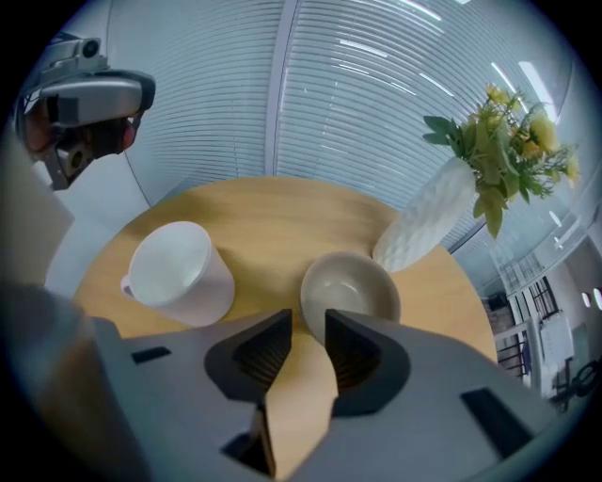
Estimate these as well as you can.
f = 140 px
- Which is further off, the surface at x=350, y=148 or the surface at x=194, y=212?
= surface at x=350, y=148
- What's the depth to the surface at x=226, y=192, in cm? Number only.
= 30.0
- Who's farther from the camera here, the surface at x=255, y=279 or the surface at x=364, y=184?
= surface at x=364, y=184
